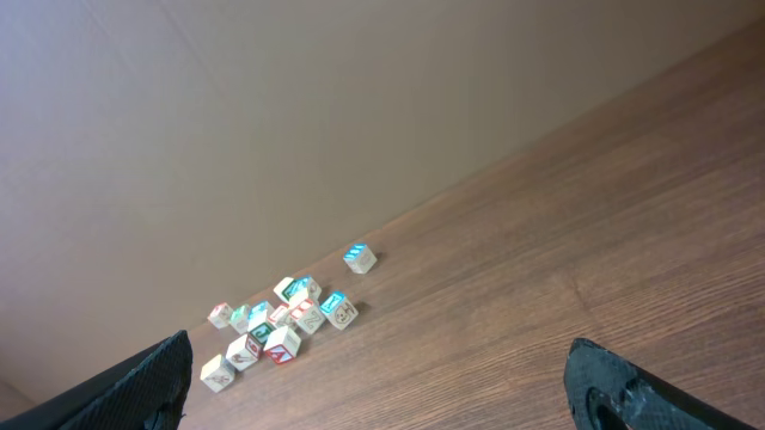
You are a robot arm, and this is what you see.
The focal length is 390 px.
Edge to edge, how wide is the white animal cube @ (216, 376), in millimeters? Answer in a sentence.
The estimated width of the white animal cube @ (216, 376) is 38 mm.
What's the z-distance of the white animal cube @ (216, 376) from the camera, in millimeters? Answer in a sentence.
The range from the camera to the white animal cube @ (216, 376) is 506 mm.
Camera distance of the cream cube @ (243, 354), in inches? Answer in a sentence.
Along the camera's viewing axis, the cream cube @ (243, 354) is 20.2 in out.
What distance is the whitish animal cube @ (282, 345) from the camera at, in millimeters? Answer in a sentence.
The camera is separated from the whitish animal cube @ (282, 345) by 465 mm.
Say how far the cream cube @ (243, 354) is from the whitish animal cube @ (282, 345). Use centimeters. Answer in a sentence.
A string stretched from the cream cube @ (243, 354) to the whitish animal cube @ (282, 345) would measure 8.5 cm.
